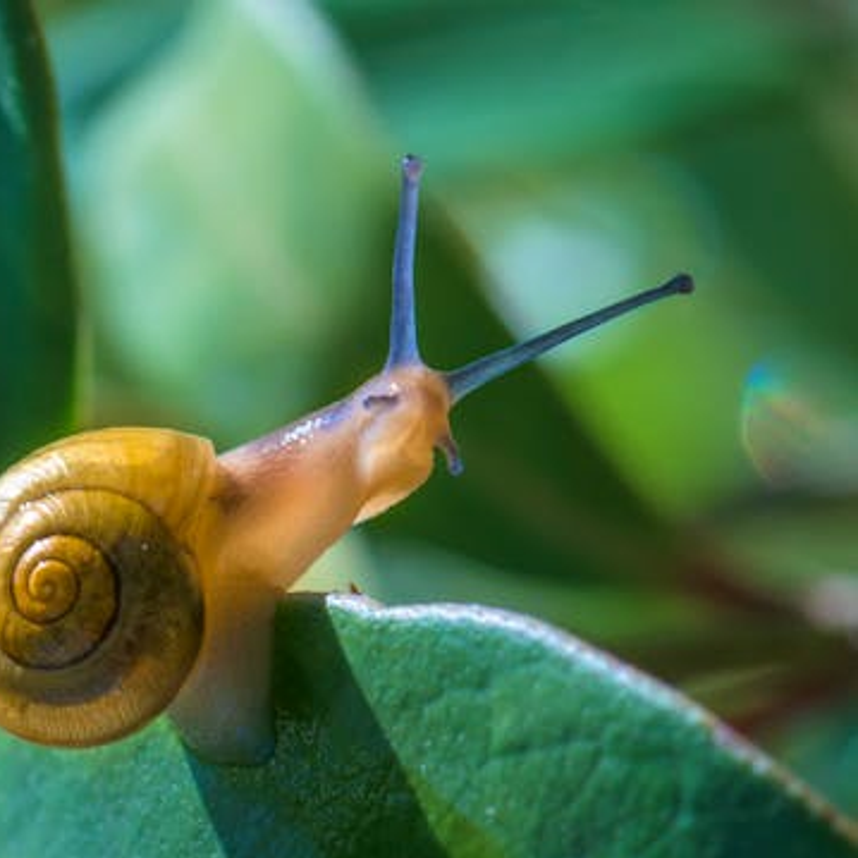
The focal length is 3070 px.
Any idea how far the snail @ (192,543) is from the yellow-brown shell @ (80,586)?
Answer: Roughly 6 millimeters
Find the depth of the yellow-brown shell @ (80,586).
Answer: Roughly 119 millimeters
